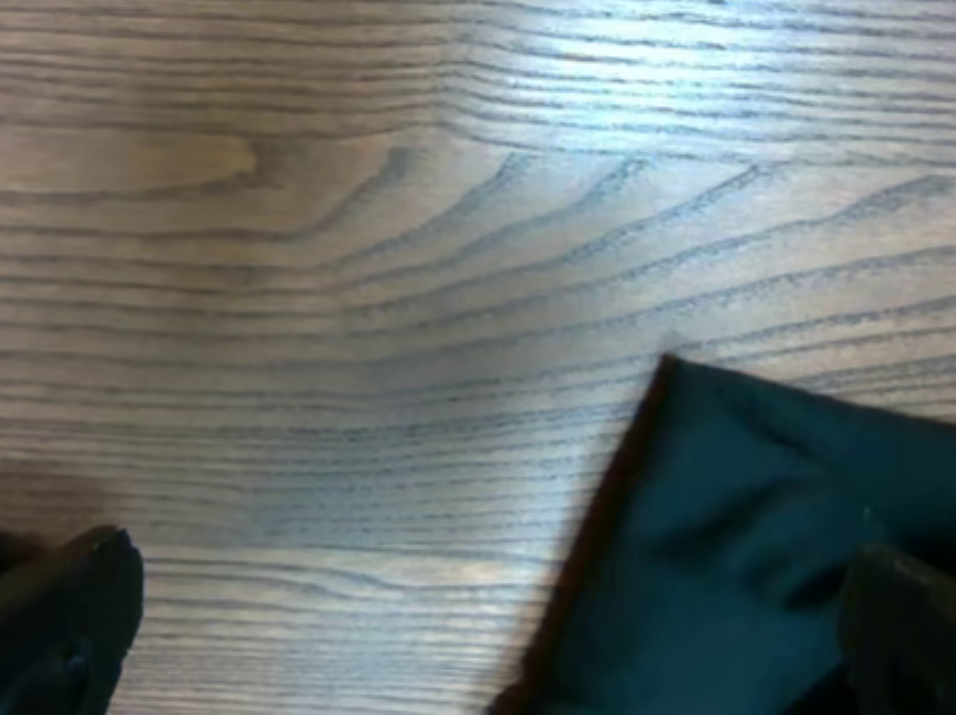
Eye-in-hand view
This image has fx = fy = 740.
<question>Should the jaws be shifted right to match up with the black cloth located at (773, 477)?
A. Yes B. No</question>
<answer>A</answer>
<question>How far should the end effector advance along its axis to be level with the black cloth located at (773, 477)?
A. 42 cm B. 21 cm C. 11 cm D. 5 cm</question>
<answer>C</answer>
